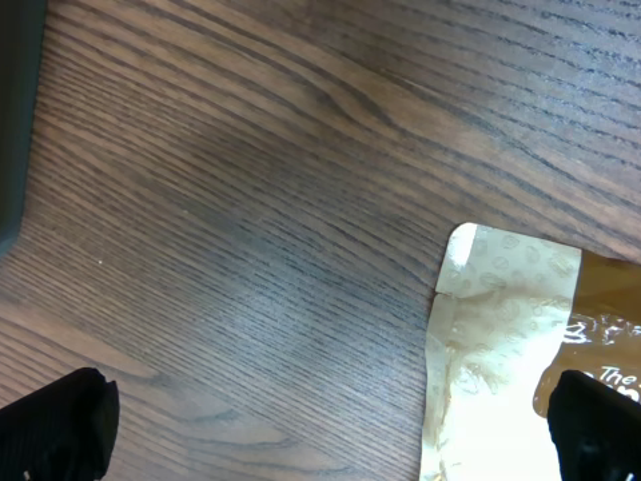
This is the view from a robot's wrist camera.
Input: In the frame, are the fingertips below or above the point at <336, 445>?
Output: above
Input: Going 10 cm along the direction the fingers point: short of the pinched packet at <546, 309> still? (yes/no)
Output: no
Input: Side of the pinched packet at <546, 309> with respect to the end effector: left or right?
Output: right
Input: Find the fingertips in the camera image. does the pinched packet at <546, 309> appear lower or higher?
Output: higher
